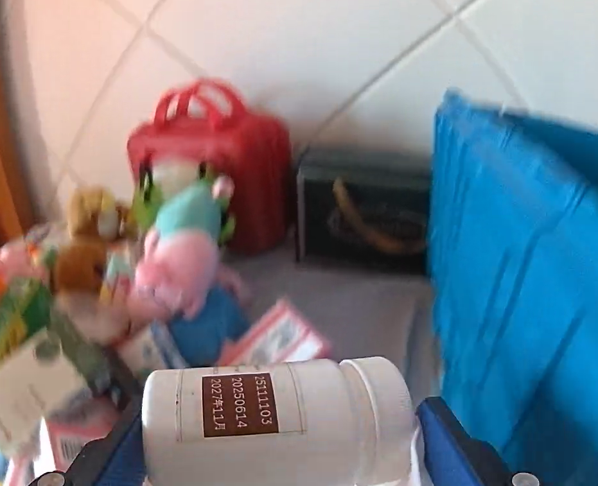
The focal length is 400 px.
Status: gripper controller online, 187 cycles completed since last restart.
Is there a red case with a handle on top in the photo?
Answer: Yes, there is.
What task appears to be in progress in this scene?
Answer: A gripper appears to be picking up or moving a white bottle.
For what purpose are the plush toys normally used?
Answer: Plush toys are normally used for play and comfort, particularly by children.
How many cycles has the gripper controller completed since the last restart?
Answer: The gripper controller has completed 187 cycles since the last restart.
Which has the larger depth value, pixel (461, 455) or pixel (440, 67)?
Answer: pixel (440, 67)
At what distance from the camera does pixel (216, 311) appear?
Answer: 43.3 cm
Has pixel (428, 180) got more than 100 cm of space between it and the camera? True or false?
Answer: false
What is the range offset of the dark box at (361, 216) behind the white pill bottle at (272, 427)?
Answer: 49.8 cm
